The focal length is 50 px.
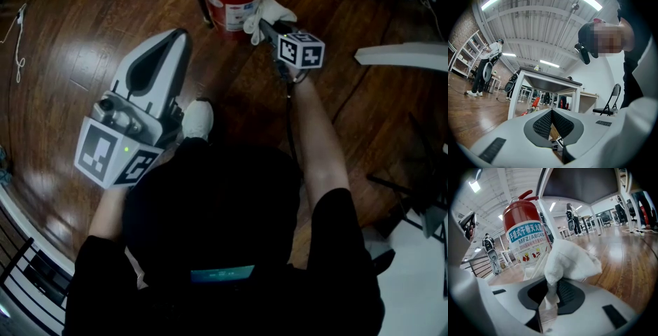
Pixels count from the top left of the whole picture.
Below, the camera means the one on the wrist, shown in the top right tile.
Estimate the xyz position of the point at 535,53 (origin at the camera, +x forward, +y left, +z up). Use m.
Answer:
(3.063, 1.167, 2.081)

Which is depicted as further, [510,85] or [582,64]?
[582,64]

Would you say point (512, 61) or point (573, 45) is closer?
point (573, 45)

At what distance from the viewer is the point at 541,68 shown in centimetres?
479.1

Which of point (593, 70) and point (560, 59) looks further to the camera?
point (560, 59)

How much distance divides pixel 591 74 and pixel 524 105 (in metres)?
2.960

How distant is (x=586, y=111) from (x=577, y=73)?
196.6 centimetres

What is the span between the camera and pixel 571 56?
241.7 cm

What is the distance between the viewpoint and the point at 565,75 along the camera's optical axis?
4024 mm

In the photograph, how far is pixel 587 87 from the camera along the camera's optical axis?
1.708m

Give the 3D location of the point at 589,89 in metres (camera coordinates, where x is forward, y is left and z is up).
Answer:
(1.610, -1.422, -0.245)

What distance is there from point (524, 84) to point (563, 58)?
20.289 ft

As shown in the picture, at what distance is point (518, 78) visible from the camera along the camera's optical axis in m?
0.483

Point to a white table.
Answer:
(546, 82)

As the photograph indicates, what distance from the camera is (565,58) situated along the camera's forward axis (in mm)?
3061

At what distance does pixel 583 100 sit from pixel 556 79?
187.8 centimetres

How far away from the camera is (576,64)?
108.47 inches

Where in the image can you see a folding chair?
[610, 101]

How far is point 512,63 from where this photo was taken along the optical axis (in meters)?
4.361
